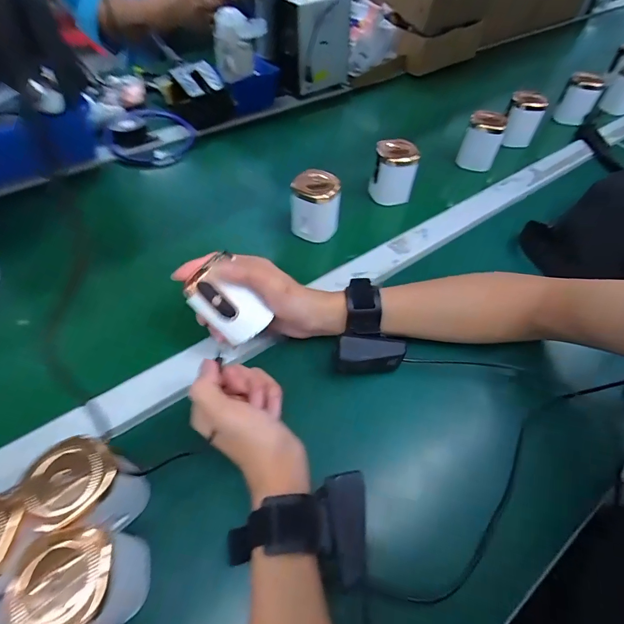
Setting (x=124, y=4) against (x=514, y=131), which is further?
(x=124, y=4)

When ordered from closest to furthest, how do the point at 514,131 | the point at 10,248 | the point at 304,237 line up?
the point at 304,237 → the point at 10,248 → the point at 514,131

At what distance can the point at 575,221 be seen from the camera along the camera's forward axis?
0.476 m

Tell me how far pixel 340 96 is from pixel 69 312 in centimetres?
67.2

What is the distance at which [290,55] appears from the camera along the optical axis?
0.662 m

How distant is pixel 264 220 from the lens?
27.75 inches

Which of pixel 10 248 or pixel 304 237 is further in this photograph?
pixel 10 248

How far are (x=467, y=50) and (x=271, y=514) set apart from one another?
104.3cm

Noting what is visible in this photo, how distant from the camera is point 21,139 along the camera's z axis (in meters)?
0.523

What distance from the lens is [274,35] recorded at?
2.109 feet

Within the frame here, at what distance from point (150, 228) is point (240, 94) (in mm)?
285

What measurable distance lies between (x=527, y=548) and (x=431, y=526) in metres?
0.076

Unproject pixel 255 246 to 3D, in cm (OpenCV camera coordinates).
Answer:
(-11.3, -13.1, 72.5)

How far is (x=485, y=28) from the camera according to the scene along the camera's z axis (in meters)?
0.832

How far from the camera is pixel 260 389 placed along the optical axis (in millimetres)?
302

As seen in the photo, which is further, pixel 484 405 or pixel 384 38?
pixel 384 38

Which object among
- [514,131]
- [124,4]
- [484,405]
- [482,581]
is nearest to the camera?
[482,581]

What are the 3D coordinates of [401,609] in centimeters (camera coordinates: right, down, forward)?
(6.6, 21.9, 25.8)

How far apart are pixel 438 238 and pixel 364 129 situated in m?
0.466

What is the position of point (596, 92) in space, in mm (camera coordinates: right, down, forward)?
(531, -410, 682)

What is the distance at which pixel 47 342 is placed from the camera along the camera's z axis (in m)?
0.584

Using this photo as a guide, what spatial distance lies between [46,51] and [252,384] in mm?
519

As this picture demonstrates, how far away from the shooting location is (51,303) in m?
0.586
